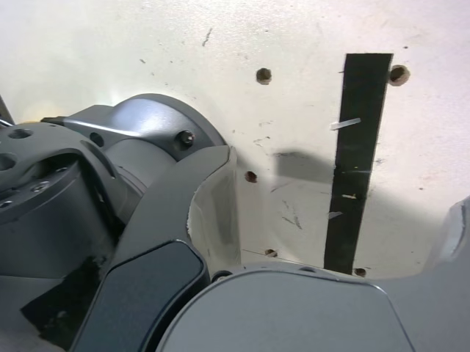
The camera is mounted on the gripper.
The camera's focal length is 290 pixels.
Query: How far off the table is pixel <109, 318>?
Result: 5.4 in.
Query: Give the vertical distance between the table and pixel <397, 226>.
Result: 0.0 in.
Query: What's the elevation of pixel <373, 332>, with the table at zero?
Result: 4.9 in.
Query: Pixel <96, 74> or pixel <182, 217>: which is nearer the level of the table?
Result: Pixel <96, 74>.
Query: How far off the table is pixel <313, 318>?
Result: 4.9 in.
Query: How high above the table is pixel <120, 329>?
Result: 5.4 in.
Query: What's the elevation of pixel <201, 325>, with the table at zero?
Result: 5.2 in.
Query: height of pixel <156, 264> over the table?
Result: 4.8 in.
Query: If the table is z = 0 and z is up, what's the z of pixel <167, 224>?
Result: 4.3 in.
